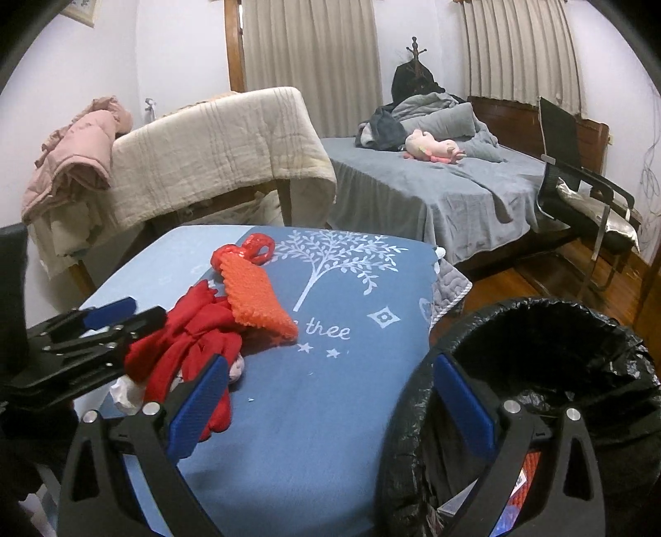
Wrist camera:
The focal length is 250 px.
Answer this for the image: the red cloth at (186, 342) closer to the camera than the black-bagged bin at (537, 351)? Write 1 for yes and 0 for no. 1
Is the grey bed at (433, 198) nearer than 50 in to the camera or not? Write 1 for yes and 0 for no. 1
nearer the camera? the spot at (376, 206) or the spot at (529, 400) Closer: the spot at (529, 400)
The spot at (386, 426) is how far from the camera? 6.5 in from the camera.
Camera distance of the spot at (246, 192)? Depth: 87.1 in.
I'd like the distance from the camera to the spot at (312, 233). Looks like 16.2 in.
